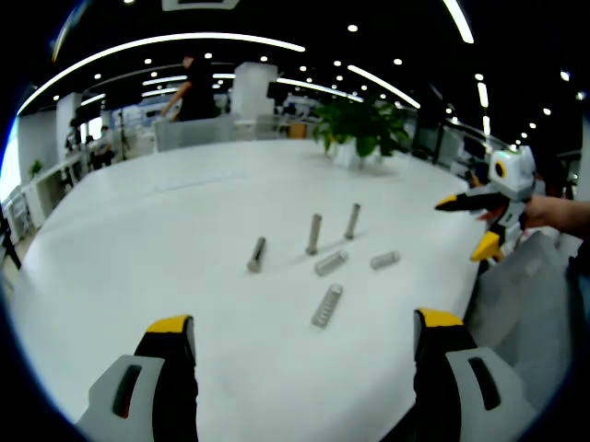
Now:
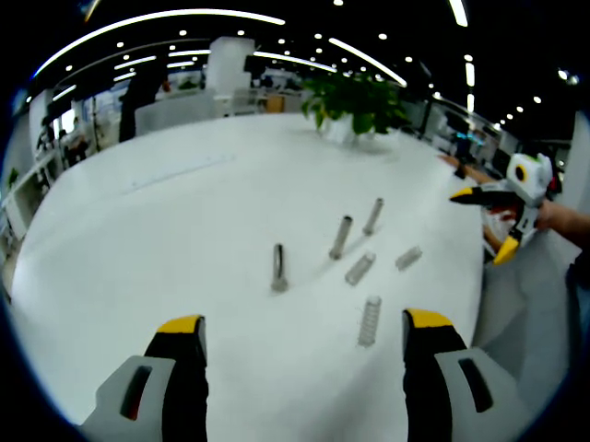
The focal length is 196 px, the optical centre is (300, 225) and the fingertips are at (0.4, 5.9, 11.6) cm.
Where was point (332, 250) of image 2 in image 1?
[308, 247]
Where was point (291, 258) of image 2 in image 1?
[270, 251]
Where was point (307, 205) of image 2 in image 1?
[299, 213]
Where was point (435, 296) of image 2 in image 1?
[410, 296]
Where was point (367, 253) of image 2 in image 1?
[339, 251]
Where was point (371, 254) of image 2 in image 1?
[343, 252]
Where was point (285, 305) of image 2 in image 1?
[255, 286]
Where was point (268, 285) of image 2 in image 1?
[246, 269]
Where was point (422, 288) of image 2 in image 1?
[396, 287]
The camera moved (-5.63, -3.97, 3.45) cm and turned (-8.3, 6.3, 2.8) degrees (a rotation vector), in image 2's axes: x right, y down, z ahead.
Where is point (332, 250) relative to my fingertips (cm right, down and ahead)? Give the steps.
Same point in image 1: (308, 247)
Lens distortion: small
Corrected for the turn = (308, 247) rotated by (8.3, -6.3, -2.8) degrees = (287, 219)
Parallax in x = 287 - 332 = -45 px
Pixels from centre = 287 - 300 = -13 px
Depth = (focal length * move right - pixels from centre * move ahead) / parallax = (196 * (-5.63) - (-13) * 3.45) / (-45) = (-1103.48 - (-44.85)) / (-45) = -1058.63 / (-45) = 23.5 cm
Right of the camera = (x - centre x) * depth / focal length = (332 - 300) * 23.5 / 196 = 3.8 cm
Down from the camera = (y - centre y) * depth / focal length = (250 - 225) * 23.5 / 196 = 3.0 cm
Offset = (right, down, depth) - fingertips = (3.8, 3.0, 23.5) - (0.4, 5.9, 11.6) = (3.4, -2.9, 11.9) cm
Would the fingertips close on that exact spot? no
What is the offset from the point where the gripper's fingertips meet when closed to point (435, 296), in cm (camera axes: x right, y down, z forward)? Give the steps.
Same point in image 1: (410, 296)
Lens distortion: too large to triangulate
Estimated depth ≈ 19.8 cm
Right of the camera ≈ 17.5 cm
Down from the camera ≈ 9.3 cm
Offset = (right, down, depth) - fingertips = (17.5, 9.3, 19.8) - (0.4, 5.9, 11.6) = (17.1, 3.4, 8.2) cm
Would the fingertips close on that exact spot? no
